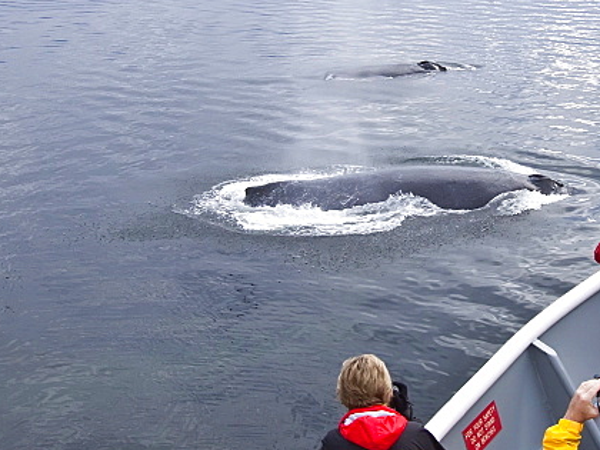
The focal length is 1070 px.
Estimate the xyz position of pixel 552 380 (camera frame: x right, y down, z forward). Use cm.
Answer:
(185, 115, 780)

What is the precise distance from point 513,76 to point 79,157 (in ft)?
46.1

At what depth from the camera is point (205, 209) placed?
69.2ft

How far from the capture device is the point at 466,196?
20.0 meters

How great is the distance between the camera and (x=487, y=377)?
7310 millimetres

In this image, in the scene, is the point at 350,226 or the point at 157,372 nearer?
the point at 157,372

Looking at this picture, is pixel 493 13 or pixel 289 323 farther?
pixel 493 13

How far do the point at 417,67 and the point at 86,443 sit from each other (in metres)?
22.6

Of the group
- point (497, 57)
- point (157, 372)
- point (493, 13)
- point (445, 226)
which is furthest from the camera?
point (493, 13)

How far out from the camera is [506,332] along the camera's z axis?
15.1 m

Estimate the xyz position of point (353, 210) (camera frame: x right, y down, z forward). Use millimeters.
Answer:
(997, -267, 19883)

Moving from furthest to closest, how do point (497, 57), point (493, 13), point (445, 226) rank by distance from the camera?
point (493, 13) > point (497, 57) > point (445, 226)

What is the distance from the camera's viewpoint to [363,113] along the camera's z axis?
28330 millimetres

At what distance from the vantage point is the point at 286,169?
2350 centimetres

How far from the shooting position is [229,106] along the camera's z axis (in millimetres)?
30084

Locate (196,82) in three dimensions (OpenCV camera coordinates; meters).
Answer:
(-3.17, -4.43, 33.59)

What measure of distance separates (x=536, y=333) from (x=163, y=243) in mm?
12154

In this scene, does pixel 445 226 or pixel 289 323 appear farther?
pixel 445 226

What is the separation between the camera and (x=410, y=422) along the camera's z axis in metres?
5.89

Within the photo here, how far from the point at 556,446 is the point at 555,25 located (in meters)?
39.4

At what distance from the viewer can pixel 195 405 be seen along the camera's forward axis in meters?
14.0

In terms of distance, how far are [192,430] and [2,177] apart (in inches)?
484

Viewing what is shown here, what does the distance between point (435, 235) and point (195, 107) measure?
12.9 meters
